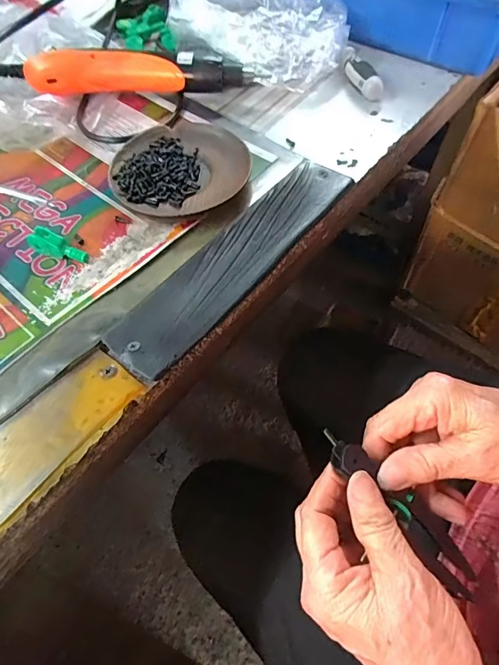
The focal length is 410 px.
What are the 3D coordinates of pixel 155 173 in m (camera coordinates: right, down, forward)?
(-0.078, -0.130, 0.341)

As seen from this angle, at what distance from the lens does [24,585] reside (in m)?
0.71

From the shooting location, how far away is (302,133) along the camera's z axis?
15.32 inches

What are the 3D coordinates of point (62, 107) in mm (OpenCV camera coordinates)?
(-179, -216, 397)

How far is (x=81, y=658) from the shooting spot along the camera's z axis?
2.223 ft

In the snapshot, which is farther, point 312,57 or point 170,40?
point 170,40

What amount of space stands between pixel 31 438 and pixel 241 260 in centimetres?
17.4

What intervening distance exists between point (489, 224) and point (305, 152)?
1.096 ft

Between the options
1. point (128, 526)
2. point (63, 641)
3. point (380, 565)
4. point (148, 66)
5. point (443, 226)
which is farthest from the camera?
point (128, 526)

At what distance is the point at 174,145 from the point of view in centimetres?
36.5

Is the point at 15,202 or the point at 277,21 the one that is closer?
the point at 15,202

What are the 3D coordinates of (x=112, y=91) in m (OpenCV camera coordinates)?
(-0.140, -0.247, 0.425)

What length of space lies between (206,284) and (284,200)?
0.10 m

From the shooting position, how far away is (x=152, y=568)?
0.78 meters

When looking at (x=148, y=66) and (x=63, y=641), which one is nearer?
(x=148, y=66)

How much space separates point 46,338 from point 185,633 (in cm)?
67.9

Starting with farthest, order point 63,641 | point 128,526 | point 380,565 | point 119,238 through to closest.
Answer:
point 128,526, point 63,641, point 119,238, point 380,565

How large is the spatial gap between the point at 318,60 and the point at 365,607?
450 millimetres

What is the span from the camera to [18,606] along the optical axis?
0.69 metres

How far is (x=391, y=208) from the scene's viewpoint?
3.525ft

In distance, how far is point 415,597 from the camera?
195mm

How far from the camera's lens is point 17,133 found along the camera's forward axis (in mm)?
347

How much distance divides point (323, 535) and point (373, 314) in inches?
31.60
